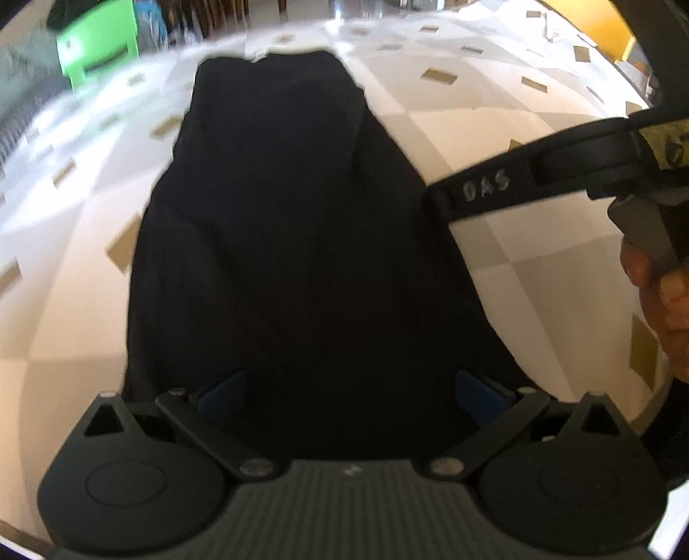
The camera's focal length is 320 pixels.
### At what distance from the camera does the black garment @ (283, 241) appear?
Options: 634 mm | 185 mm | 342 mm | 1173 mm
185 mm

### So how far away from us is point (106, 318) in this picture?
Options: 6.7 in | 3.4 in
6.7 in

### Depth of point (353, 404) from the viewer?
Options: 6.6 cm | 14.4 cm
14.4 cm

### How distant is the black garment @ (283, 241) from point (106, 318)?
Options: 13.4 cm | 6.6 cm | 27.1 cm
13.4 cm

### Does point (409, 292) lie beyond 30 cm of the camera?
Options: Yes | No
No

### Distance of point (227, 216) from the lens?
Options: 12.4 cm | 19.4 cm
19.4 cm

